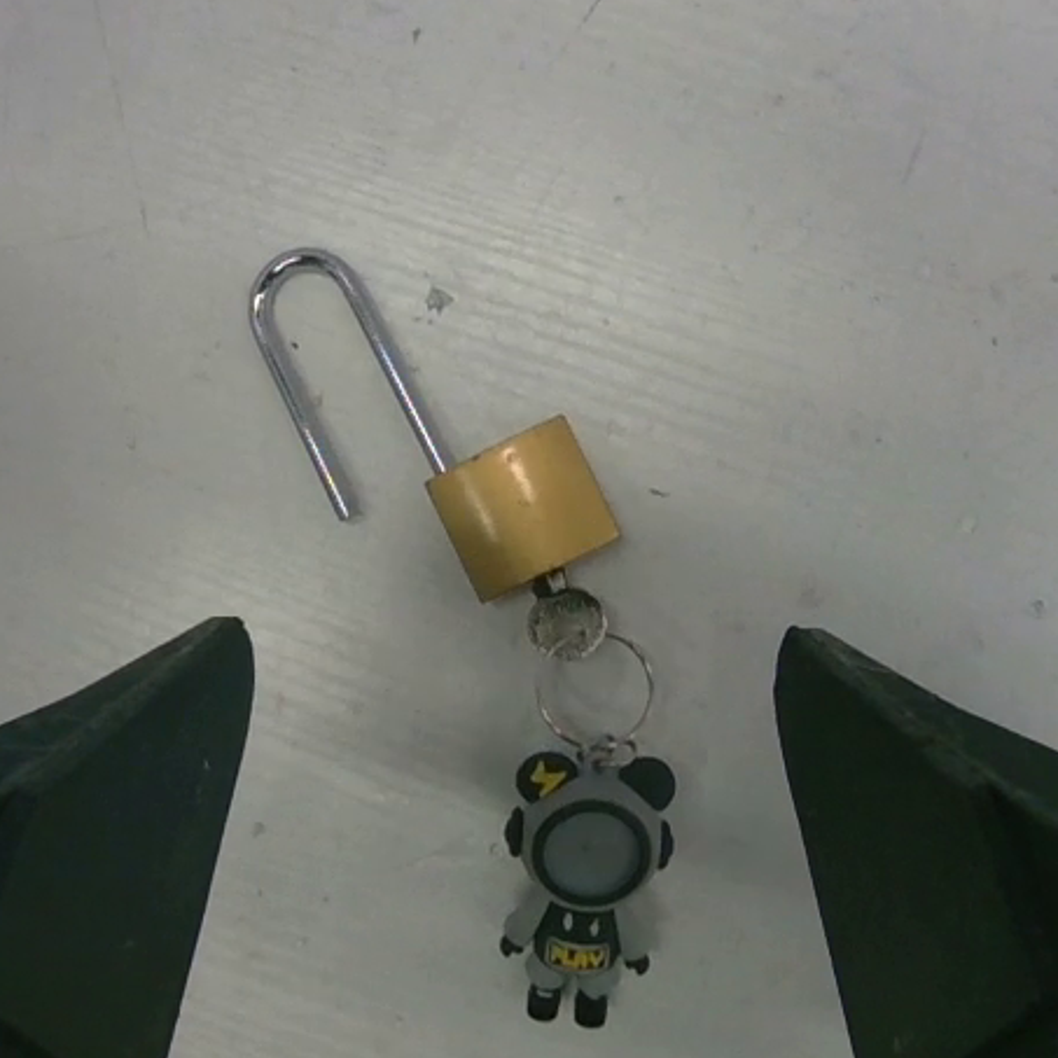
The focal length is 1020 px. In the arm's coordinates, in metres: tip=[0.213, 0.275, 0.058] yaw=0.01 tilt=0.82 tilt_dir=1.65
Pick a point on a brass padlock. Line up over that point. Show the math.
Brass padlock: at (521, 505)
Spot straight below the gripper: (533, 602)
Error right in the picture ≈ -0.002 m
Error up in the picture ≈ 0.019 m
Picture right, in the arm's axes = (cos(yaw), sin(yaw)) = (cos(0.01), sin(0.01)) = (1.000, 0.010)
Picture up, in the arm's axes = (-sin(yaw), cos(yaw)) = (-0.010, 1.000)
Move = error right · picture right + error up · picture up = -0.002 · (1.000, 0.010) + 0.019 · (-0.010, 1.000) = (-0.002, 0.019) m
Goal = tip + move = (0.213, 0.275) + (-0.002, 0.019) = (0.211, 0.294) m
Distance to move = √((-0.002)² + 0.019²) = 0.019 m
Lined up already (within 0.02 m)? 0.019 < 0.02, so yes
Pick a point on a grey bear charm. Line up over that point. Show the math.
Grey bear charm: at (592, 844)
Spot straight below the gripper: (533, 602)
Error right in the picture ≈ 0.012 m
Error up in the picture ≈ -0.043 m
Picture right, in the arm's axes = (cos(yaw), sin(yaw)) = (cos(0.01), sin(0.01)) = (1.000, 0.010)
Picture up, in the arm's axes = (-sin(yaw), cos(yaw)) = (-0.010, 1.000)
Move = error right · picture right + error up · picture up = 0.012 · (1.000, 0.010) + (-0.043) · (-0.010, 1.000) = (0.012, -0.043) m
Goal = tip + move = (0.213, 0.275) + (0.012, -0.043) = (0.225, 0.232) m
Distance to move = √(0.012² + (-0.043)²) = 0.045 m
Lined up already (within 0.02 m)? 0.045 ≥ 0.02, so no
